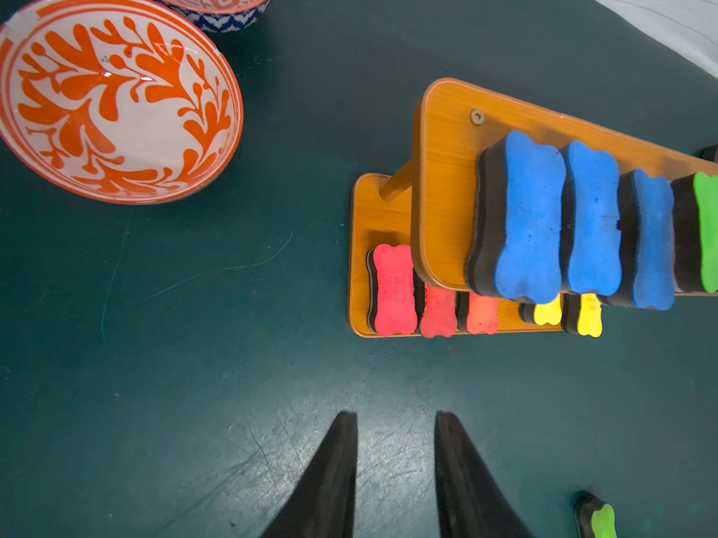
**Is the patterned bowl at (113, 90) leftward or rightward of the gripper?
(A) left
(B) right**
(A)

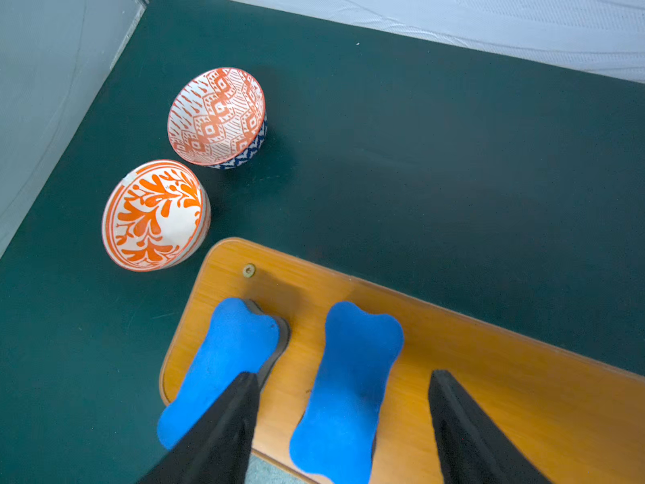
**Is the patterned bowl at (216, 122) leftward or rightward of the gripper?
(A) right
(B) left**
(B)

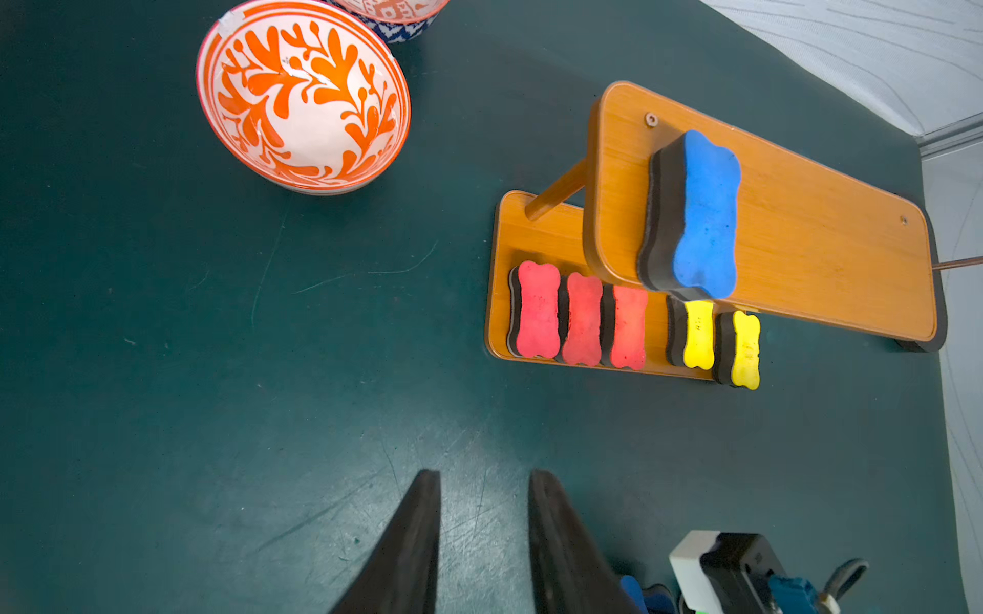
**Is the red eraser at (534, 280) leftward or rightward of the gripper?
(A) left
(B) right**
(B)

